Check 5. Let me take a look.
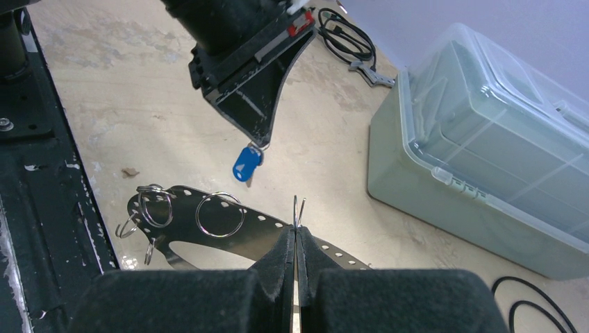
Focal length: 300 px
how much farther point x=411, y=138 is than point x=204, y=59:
5.8 inches
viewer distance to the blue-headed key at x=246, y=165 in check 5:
12.3 inches
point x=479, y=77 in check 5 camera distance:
12.6 inches
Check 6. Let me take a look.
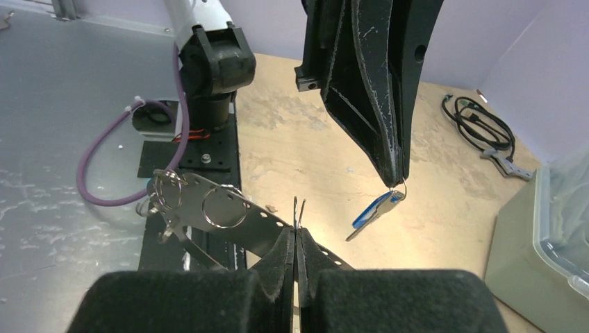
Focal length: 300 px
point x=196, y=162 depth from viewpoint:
16.1 inches
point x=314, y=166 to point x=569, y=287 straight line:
13.3 inches
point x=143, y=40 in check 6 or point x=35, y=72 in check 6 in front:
Point x=35, y=72 in check 6
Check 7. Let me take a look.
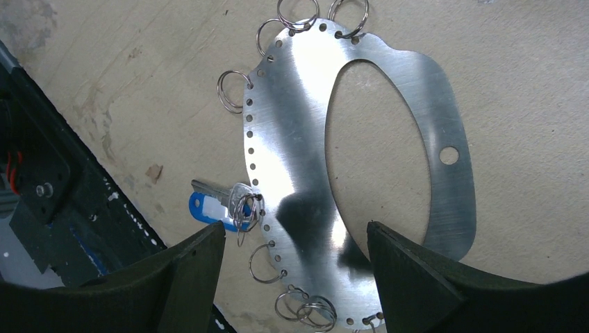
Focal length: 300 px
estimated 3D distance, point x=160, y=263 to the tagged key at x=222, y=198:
4.2 inches
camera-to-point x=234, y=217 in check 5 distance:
5.9 inches
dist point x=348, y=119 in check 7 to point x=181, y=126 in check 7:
4.6 inches
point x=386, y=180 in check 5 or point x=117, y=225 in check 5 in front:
Point x=117, y=225 in check 5
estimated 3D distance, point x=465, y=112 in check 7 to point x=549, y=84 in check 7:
1.3 inches
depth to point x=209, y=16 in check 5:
7.6 inches
